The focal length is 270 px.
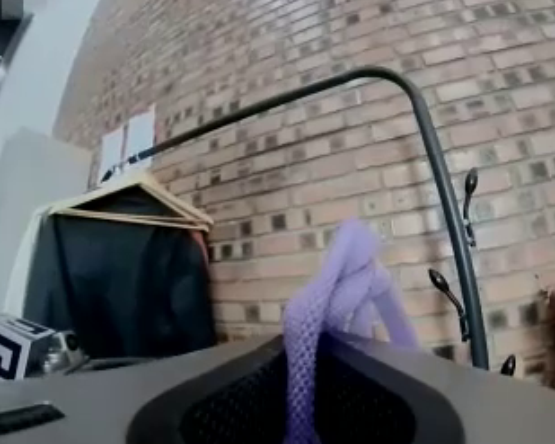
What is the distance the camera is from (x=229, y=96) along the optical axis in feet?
3.010

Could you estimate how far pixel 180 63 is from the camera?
3.624ft

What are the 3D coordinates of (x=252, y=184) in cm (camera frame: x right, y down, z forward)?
(-7.7, -11.3, 82.0)

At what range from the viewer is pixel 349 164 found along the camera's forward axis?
68.0cm

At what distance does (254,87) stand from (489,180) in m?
0.775

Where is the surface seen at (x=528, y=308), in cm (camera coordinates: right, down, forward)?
(53.7, 20.9, 44.6)

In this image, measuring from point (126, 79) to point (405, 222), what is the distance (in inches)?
63.19

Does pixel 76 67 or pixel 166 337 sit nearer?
pixel 166 337

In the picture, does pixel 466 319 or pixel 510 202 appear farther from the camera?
pixel 510 202

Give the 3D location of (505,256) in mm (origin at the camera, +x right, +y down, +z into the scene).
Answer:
(496, 91, 482)

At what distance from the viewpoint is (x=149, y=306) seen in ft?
2.269

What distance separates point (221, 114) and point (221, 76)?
17.9 centimetres

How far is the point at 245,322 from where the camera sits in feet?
2.554

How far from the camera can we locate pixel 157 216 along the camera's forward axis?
2.563 ft

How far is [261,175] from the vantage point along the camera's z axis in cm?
80.8

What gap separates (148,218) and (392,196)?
2.187 ft

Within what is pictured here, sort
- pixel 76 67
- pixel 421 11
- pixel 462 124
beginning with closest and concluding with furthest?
1. pixel 462 124
2. pixel 421 11
3. pixel 76 67

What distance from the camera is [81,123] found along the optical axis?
5.139ft

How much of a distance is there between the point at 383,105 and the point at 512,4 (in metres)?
0.542

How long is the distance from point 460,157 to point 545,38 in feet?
1.517

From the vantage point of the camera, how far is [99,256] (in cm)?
65.4

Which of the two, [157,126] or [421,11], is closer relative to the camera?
[421,11]

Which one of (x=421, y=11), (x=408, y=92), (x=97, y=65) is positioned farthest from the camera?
(x=97, y=65)
